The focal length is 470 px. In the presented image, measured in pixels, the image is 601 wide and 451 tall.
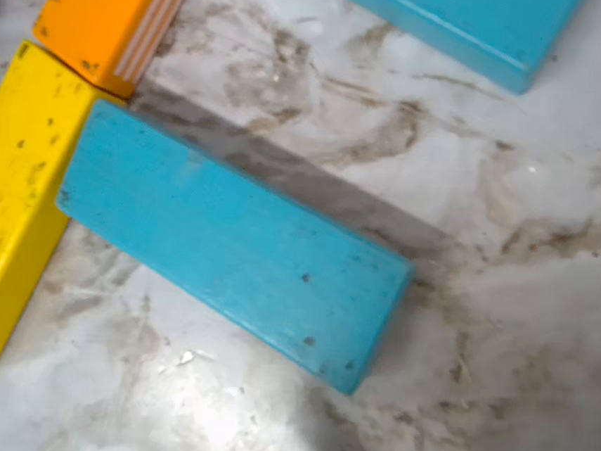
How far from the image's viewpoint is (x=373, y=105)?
0.115 m

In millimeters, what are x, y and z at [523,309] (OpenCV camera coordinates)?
(49, 17, 101)

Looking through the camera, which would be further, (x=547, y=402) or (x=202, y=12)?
(x=202, y=12)

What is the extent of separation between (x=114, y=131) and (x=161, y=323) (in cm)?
4.9

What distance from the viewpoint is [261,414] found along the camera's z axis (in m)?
0.121

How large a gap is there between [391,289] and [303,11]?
0.233ft

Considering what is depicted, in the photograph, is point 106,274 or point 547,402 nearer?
point 547,402

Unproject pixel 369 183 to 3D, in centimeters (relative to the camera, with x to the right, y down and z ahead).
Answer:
(1.7, -1.0, 11.4)

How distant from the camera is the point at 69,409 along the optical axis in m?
0.141

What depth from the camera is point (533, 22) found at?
0.090 m

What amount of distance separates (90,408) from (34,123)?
0.075 m

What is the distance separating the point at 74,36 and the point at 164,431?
0.101 m

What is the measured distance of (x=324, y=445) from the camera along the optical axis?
4.52 inches

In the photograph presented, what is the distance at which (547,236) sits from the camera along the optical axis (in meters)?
0.100

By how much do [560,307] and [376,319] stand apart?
1.58 inches

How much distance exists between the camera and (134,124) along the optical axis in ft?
0.394

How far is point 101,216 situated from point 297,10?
70 millimetres

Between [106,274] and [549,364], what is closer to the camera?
[549,364]

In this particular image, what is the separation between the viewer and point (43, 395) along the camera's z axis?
14.4 cm

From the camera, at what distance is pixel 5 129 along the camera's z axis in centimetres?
13.5

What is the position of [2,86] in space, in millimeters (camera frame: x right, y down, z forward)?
(-82, -36, 136)
